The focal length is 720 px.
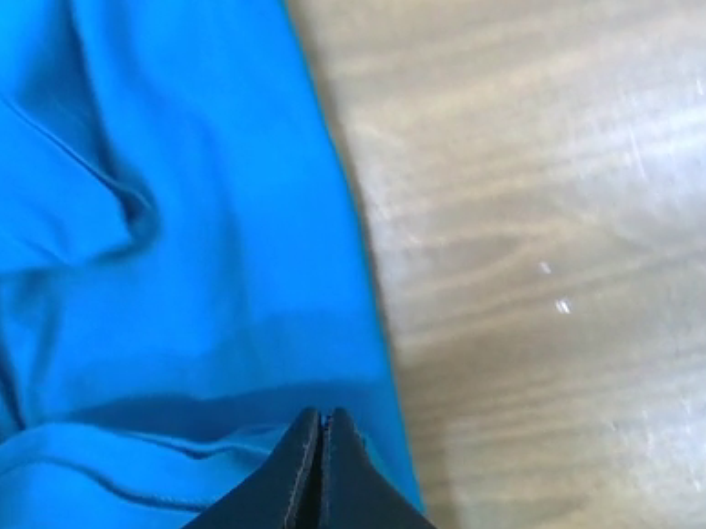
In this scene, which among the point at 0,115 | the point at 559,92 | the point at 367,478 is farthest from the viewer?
the point at 0,115

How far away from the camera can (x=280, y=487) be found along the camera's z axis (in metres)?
0.098

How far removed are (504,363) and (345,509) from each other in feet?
0.355

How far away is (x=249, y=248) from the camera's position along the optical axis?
197 mm

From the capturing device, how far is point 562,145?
183 millimetres

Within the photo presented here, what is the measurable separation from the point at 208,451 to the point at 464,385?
0.073 m

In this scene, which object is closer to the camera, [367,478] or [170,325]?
[367,478]

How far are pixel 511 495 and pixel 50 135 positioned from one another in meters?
0.159

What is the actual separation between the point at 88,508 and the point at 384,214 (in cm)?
11.9

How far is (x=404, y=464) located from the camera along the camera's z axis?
0.191m

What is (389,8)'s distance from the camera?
0.189 m

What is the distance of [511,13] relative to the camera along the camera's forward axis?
18.3 centimetres

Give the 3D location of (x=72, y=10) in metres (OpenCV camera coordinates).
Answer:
(-0.075, -0.067, 0.196)

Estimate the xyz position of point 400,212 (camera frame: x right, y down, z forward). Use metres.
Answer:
(0.013, -0.013, 0.192)

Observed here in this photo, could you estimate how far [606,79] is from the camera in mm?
180

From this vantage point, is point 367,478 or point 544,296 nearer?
point 367,478

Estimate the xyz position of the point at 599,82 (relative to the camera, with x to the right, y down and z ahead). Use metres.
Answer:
(0.061, -0.044, 0.180)

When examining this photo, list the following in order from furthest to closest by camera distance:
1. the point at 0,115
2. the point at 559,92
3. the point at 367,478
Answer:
1. the point at 0,115
2. the point at 559,92
3. the point at 367,478

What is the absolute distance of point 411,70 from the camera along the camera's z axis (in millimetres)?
189

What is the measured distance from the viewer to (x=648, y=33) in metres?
0.177

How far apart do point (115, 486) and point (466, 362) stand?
105mm

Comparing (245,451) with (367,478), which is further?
(245,451)

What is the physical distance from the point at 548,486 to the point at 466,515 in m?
0.024
